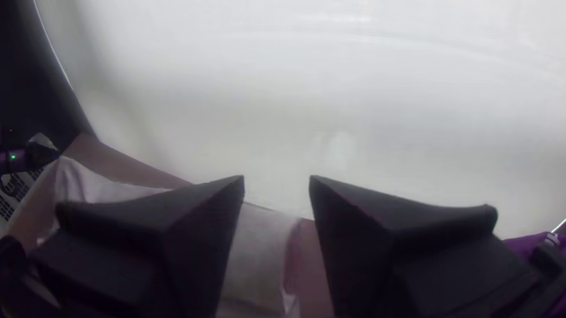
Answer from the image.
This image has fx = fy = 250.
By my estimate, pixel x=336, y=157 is 0.427 meters from the camera.
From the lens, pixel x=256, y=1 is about 0.269 meters away.
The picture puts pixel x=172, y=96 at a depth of 0.483 meters.
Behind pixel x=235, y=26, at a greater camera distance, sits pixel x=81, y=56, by 0.225 meters.
